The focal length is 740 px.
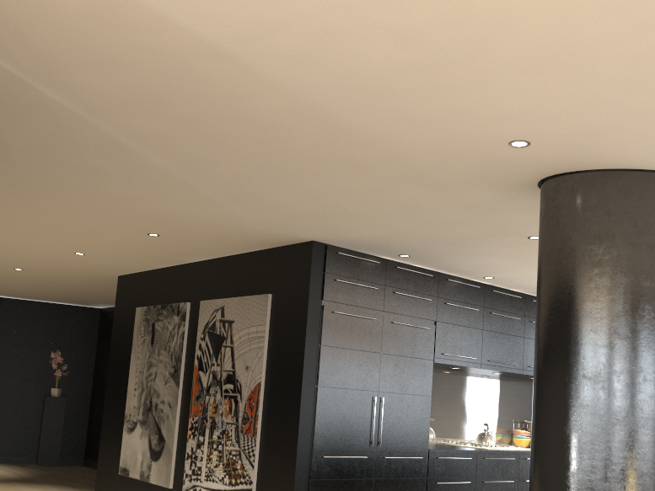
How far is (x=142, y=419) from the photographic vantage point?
309 inches

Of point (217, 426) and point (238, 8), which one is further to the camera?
point (217, 426)

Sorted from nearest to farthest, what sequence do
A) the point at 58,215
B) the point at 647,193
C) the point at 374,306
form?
the point at 647,193, the point at 58,215, the point at 374,306

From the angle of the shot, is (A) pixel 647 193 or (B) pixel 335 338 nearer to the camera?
(A) pixel 647 193

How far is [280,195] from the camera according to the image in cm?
497

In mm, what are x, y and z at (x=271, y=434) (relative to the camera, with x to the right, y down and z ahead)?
(-478, 1601, 6180)

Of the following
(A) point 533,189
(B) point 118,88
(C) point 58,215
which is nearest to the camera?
(B) point 118,88

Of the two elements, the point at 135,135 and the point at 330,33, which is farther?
the point at 135,135

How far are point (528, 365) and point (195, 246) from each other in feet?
12.5

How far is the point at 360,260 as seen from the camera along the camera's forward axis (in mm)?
6543

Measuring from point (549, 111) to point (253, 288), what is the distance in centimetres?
397

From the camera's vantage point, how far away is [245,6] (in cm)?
263

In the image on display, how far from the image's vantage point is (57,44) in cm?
302

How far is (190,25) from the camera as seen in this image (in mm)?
2792

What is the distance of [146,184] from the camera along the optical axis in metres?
4.93

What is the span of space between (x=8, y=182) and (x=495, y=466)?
5.29m

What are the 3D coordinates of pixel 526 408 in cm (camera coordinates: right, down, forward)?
(246, 201, 906)

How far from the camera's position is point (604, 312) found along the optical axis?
383cm

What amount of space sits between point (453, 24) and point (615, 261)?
6.00 ft

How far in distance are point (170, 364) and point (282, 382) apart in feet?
6.23

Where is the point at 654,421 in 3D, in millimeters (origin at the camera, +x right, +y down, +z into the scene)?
(1647, 886, 3690)

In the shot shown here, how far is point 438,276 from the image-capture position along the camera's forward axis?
284 inches

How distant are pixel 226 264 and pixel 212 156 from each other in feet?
10.0
